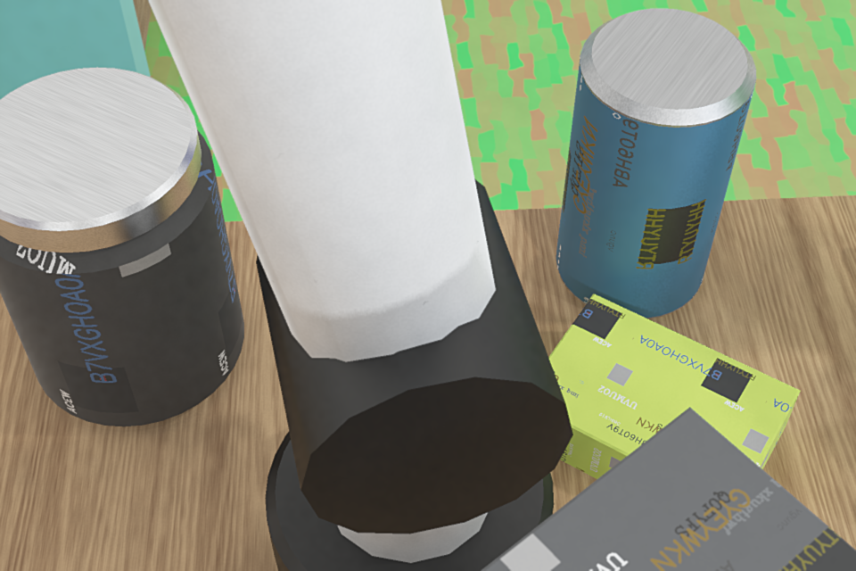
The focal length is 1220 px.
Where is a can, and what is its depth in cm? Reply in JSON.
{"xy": [651, 157], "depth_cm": 45.4}
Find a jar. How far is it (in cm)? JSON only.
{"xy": [115, 246], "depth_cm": 41.9}
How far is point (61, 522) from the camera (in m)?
0.471
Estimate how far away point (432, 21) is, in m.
0.263
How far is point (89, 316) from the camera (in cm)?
43.6
